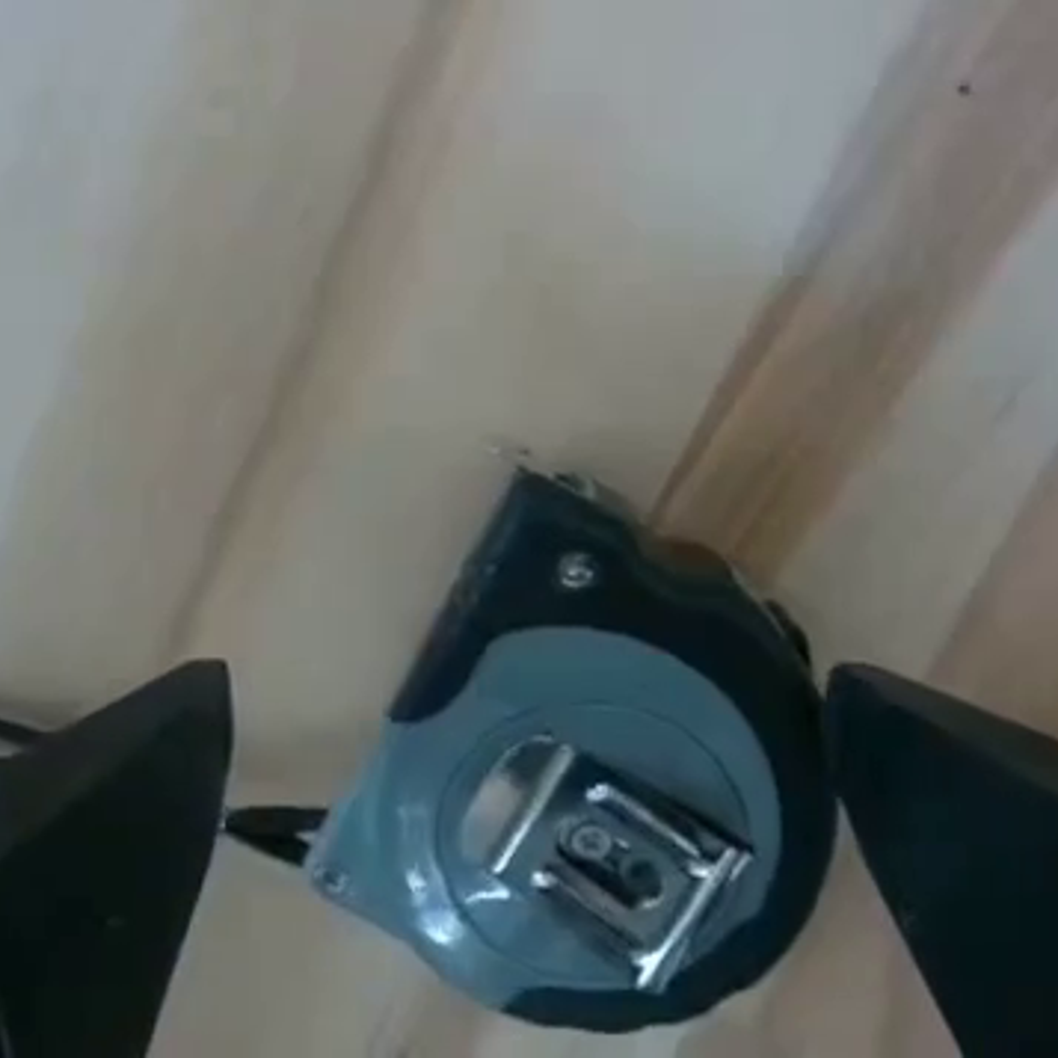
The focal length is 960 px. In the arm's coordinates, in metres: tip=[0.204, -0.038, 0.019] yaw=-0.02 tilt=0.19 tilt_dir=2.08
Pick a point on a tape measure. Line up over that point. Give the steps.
Tape measure: pixel (585, 789)
Going straight down, the gripper lands at: (536, 688)
Gap right in the picture: about 0.006 m
Gap up in the picture: about -0.013 m
Picture right, in the arm's axes = (cos(yaw), sin(yaw)) = (cos(-0.02), sin(-0.02)) = (1.000, -0.020)
Picture up, in the arm's axes = (-sin(yaw), cos(yaw)) = (0.020, 1.000)
Move = gap right * picture right + gap up * picture up = 0.006 * (1.000, -0.020) + (-0.013) * (0.020, 1.000) = (0.006, -0.013) m
New position = tip + move = (0.204, -0.038) + (0.006, -0.013) = (0.210, -0.051) m
Length of the move = sqrt(0.006^2 + (-0.013)^2) = 0.014 m
Lined up before moving (within 0.02 m)? 0.014 < 0.02, so yes
